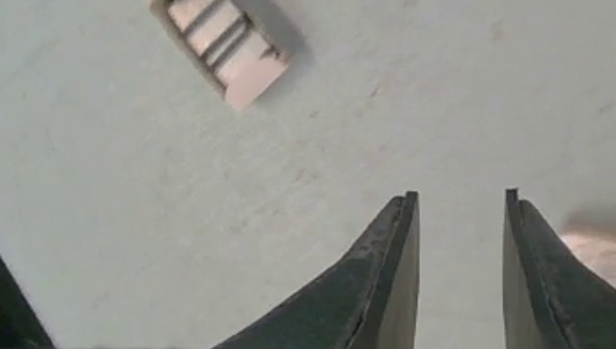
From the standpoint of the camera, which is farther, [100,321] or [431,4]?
[100,321]

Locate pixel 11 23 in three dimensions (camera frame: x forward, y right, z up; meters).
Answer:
(0.363, -0.127, 0.067)

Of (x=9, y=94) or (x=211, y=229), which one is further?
(x=9, y=94)

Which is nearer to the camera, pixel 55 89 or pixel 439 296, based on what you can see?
pixel 439 296

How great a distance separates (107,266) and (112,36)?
101 mm

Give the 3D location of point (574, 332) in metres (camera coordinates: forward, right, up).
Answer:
(0.082, 0.030, -0.018)

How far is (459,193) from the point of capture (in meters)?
0.31

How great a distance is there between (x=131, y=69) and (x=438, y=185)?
14.1 centimetres

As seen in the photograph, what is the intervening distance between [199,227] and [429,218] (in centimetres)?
10.0

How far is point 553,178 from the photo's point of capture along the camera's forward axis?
0.970 feet

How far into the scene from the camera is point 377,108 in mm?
315

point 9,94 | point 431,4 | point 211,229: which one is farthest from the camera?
point 9,94

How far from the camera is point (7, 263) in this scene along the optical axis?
37.8cm

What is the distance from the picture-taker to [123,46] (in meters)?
0.35

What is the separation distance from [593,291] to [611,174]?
0.682 feet

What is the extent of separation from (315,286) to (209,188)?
24.1 centimetres

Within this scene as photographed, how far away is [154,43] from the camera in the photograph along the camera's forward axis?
342mm

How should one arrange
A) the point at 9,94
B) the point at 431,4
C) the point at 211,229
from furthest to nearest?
the point at 9,94, the point at 211,229, the point at 431,4

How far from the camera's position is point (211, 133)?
0.34m

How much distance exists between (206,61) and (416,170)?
101 millimetres

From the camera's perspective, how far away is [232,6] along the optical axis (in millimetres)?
329

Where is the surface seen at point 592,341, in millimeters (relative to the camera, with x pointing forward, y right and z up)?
(79, 31, -18)

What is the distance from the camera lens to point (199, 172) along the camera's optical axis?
34.3cm
